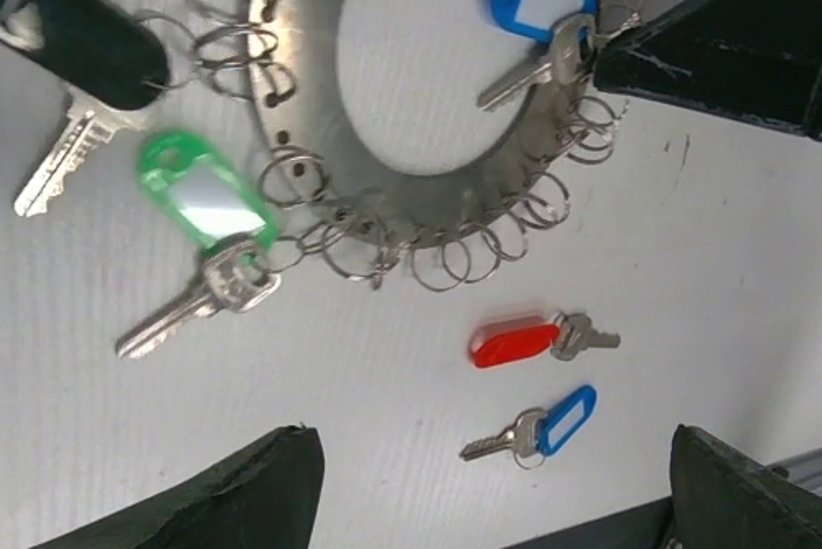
Left or right: which way does the green tag at (x=195, y=187) travel to reach the red tag at (x=521, y=343) in this shot?
Answer: Right.
With the green tag at (x=195, y=187) as the reference, is the blue tag at (x=569, y=416) to its left or right in the image?
Answer: Right.
Would getting the green tag at (x=195, y=187) to the red tag at (x=521, y=343) involve moving it closer to the camera or farther from the camera?
Answer: Farther.
